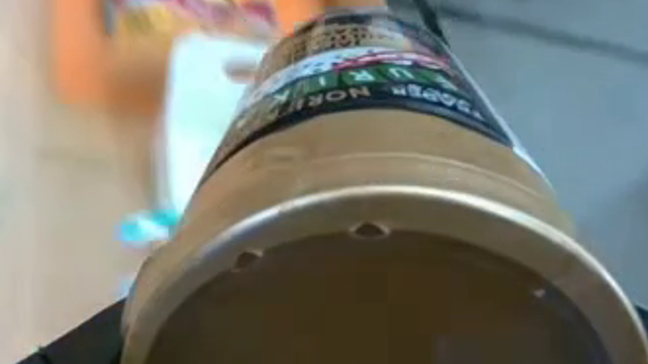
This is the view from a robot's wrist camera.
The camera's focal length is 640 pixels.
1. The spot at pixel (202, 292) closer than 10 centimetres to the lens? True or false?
true
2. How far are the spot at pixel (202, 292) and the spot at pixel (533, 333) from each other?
about 3.4 centimetres
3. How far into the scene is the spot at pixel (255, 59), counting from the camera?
about 39.4 centimetres
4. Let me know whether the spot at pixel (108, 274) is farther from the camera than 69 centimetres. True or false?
false
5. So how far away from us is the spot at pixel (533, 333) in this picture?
about 6.5 centimetres
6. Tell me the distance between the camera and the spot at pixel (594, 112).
about 249.4 centimetres
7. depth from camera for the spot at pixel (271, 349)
about 6.7 centimetres
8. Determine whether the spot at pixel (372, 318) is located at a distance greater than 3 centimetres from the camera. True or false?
true
